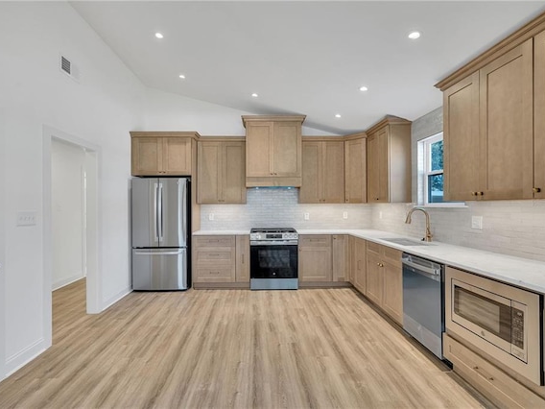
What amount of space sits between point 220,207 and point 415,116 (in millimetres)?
3367

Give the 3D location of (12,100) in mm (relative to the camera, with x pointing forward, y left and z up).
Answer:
(2039, 2140, 857)

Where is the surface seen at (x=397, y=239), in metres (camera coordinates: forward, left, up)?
(3.43, -1.64, -0.46)

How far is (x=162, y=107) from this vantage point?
465 cm

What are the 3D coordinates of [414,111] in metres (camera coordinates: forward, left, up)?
(3.37, -1.81, 1.19)

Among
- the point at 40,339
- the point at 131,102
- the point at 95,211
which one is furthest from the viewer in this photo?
the point at 131,102

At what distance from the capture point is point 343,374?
206 cm

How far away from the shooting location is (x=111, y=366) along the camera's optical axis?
212cm

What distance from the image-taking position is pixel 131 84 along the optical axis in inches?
161

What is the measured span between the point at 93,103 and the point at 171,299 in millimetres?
2802

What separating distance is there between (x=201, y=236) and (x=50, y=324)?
6.84ft

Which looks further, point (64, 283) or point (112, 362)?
point (64, 283)

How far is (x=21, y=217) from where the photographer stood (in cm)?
211

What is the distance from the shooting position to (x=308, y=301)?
11.9ft

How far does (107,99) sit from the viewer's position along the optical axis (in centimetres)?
343

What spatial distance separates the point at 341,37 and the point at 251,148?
2.23m

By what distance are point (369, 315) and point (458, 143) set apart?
7.01 feet

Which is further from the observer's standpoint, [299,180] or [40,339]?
[299,180]

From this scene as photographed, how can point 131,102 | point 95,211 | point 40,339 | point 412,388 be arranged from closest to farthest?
point 412,388
point 40,339
point 95,211
point 131,102

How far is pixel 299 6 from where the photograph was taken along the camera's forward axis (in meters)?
2.03

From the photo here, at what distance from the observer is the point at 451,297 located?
82.5 inches

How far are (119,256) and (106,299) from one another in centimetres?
59

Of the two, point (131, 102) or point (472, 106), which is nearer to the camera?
point (472, 106)
